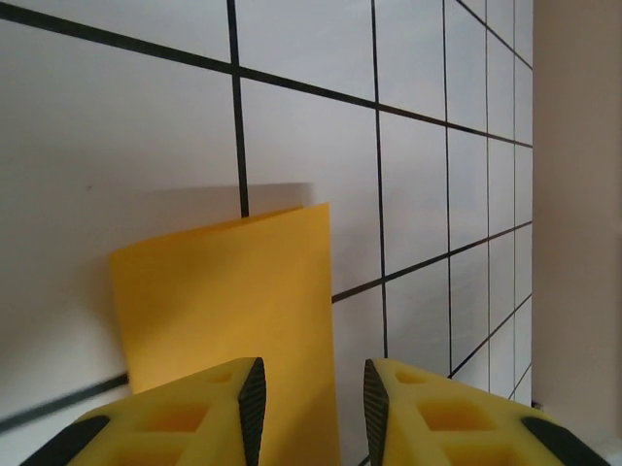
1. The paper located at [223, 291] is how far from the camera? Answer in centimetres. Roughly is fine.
Its depth is about 13 centimetres.
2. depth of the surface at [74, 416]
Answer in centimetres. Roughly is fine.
10 centimetres from the camera.
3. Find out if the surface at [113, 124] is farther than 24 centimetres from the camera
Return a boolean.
False
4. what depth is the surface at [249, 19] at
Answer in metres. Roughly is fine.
The camera is 0.15 metres from the surface at [249, 19].
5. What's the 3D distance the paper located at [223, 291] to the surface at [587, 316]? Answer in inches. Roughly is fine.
It's about 24 inches.
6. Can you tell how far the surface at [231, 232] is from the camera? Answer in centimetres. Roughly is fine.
The depth is 14 centimetres.
